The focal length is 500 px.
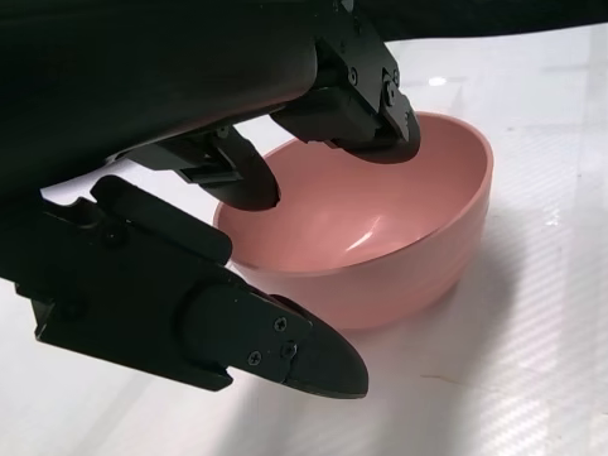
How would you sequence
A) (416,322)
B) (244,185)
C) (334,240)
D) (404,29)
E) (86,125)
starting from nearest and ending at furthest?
(86,125), (244,185), (416,322), (334,240), (404,29)

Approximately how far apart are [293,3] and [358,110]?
4.5 cm

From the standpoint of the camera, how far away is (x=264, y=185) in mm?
159

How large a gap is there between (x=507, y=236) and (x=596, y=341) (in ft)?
0.223

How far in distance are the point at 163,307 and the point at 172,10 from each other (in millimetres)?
53

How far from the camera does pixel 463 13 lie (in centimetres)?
68.9

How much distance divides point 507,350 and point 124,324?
0.479 feet

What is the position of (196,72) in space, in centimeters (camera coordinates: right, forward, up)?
(-1.5, 6.8, 2.1)

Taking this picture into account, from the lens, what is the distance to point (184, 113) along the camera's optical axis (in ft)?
0.228

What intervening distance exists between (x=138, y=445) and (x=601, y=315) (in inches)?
7.32

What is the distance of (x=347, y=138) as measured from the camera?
133 millimetres

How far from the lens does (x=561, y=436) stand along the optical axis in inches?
6.01

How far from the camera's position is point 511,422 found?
0.161 metres

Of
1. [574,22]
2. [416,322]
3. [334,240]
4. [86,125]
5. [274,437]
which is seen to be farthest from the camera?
[574,22]

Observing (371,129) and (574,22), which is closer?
(371,129)

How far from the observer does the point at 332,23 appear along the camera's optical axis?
0.107 metres

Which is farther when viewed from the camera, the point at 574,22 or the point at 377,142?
the point at 574,22

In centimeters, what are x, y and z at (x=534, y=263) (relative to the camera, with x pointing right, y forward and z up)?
(10.0, 21.3, -1.5)

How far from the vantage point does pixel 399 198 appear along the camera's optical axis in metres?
0.247

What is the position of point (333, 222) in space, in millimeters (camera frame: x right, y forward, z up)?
(15, 254, 3)

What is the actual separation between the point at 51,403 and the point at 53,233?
194 millimetres

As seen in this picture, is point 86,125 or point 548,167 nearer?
point 86,125

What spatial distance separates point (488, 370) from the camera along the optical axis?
0.179 meters
